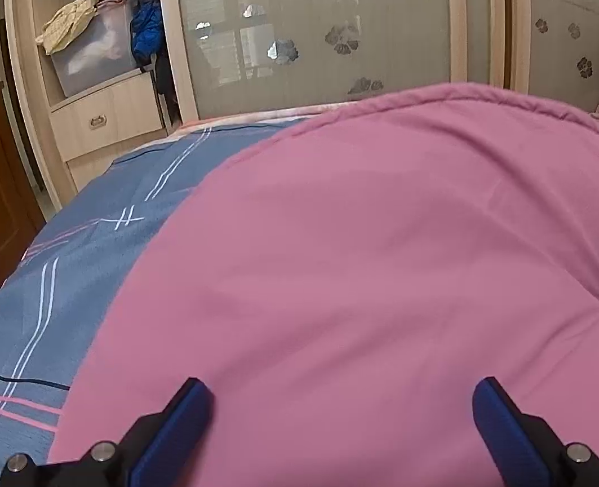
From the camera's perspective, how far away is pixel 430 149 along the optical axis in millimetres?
194

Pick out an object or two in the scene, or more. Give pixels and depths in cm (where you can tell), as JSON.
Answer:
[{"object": "bed stand wardrobe sliding doors", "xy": [340, 11], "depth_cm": 77.0}, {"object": "blue bedsheet", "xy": [30, 332]}, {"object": "large pink garment", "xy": [385, 265]}]

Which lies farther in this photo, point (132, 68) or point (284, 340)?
point (132, 68)

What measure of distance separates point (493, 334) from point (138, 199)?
1.604 feet

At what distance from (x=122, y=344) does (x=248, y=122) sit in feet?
2.392

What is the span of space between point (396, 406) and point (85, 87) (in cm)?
125.2

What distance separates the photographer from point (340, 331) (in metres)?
0.134

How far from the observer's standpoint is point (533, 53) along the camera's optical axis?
0.770 metres

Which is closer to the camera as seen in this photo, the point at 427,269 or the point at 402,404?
the point at 402,404

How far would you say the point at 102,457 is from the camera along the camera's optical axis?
0.065m

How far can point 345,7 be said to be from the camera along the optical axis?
2.499 feet

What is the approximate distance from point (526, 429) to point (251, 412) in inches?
3.68

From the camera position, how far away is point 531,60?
0.786 metres

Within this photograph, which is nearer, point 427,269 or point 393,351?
point 393,351

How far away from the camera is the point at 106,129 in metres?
0.973

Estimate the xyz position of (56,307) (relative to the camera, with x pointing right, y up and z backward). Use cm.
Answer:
(-23.1, -5.1, -26.3)

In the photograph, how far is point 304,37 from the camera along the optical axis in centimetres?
81.2

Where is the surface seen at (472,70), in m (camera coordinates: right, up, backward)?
(0.493, 0.539, -0.852)
